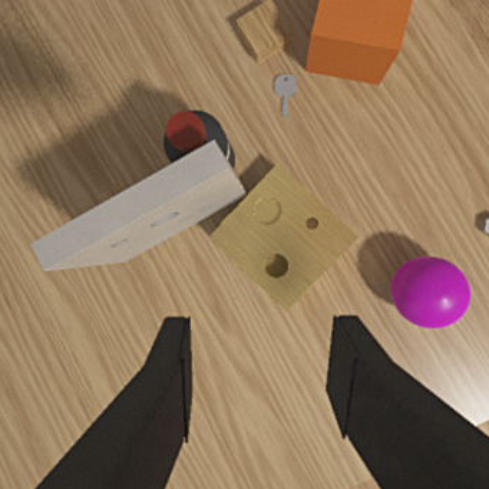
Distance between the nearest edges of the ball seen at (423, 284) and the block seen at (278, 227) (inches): 1.9
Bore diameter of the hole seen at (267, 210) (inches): 1.1
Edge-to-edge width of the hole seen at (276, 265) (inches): 0.9
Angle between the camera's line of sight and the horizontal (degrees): 85
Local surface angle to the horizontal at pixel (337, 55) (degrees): 90
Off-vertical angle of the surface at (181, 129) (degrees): 90
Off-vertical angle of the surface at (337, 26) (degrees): 90
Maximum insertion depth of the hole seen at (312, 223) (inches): 0.7
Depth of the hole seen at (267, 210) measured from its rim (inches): 0.2
